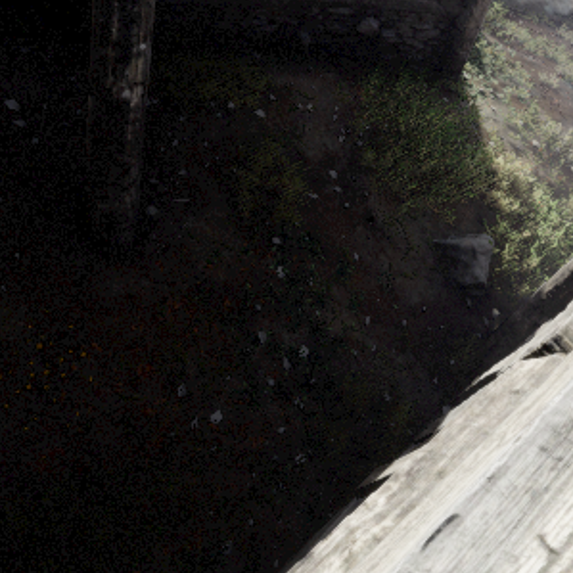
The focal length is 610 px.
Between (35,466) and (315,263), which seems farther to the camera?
(315,263)

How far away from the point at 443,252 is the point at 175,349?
11.0 ft

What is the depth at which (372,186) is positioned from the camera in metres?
7.06

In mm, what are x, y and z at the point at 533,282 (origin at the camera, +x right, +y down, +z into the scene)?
(3104, -59, 7400)

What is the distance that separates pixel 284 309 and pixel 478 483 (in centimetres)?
488

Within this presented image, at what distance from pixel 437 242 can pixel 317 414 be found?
2539 mm

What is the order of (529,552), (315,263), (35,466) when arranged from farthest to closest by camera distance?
(315,263) → (35,466) → (529,552)

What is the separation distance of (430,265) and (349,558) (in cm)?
558

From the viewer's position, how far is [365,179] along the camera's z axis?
24.0ft

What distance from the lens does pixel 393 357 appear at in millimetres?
6743

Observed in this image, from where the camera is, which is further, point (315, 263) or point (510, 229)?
point (510, 229)

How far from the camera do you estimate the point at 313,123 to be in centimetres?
723

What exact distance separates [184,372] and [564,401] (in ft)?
14.8

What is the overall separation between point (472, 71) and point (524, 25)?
3109 mm

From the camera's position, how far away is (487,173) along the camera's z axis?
24.1ft

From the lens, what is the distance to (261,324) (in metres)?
6.44

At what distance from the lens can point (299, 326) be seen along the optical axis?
6.50 m

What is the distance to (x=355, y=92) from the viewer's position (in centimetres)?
756

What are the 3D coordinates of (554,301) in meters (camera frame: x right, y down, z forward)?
(2.57, 0.14, 5.64)

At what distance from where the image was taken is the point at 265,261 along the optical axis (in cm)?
670

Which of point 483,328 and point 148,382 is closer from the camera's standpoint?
point 148,382

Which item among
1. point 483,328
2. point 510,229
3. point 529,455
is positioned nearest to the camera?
point 529,455

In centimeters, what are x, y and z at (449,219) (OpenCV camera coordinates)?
(199, -83, 724)
